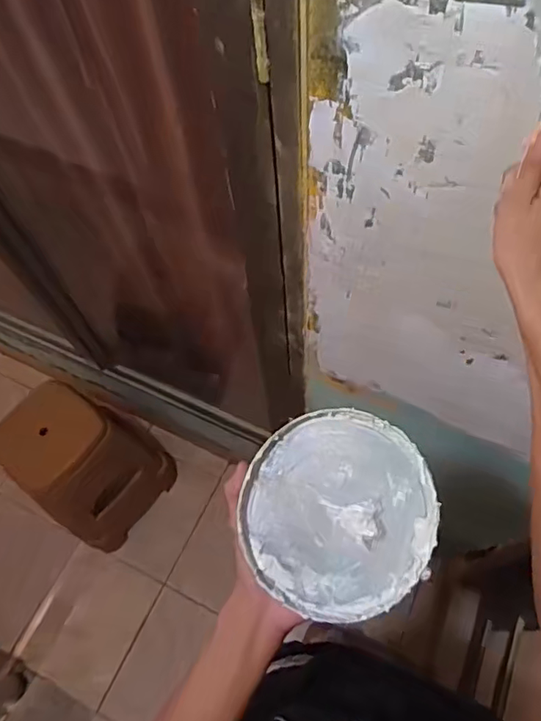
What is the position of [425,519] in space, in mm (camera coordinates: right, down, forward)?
(120, 122, 408)

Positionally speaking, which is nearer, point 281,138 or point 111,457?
point 281,138

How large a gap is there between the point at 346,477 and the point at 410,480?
0.167 feet

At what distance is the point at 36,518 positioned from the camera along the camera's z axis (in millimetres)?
2236

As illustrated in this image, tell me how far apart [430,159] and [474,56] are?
0.108 metres

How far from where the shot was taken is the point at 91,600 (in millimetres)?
1801

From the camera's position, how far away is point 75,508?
1576 mm

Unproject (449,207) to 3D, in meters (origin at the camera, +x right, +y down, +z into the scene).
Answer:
(0.185, -0.158, 0.528)

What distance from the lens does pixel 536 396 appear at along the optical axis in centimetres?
36.4

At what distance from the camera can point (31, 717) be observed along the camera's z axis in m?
1.663

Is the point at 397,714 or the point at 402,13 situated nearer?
the point at 402,13

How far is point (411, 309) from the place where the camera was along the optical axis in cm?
70.9

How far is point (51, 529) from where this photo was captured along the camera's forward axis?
2290mm

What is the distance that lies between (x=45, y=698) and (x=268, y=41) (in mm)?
1923

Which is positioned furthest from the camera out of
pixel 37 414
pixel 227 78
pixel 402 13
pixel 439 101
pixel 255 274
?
pixel 37 414

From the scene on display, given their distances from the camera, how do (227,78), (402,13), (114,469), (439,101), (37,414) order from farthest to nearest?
(114,469) → (37,414) → (227,78) → (439,101) → (402,13)

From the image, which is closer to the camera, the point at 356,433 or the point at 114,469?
the point at 356,433

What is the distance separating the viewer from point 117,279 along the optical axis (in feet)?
5.205

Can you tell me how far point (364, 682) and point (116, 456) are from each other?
116.9cm

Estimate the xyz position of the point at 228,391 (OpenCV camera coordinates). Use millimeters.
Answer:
(-160, 117, 2060)

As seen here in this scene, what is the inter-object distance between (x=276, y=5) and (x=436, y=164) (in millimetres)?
201

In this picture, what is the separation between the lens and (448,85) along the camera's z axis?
0.421 meters

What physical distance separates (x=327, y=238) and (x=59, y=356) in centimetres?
145.9
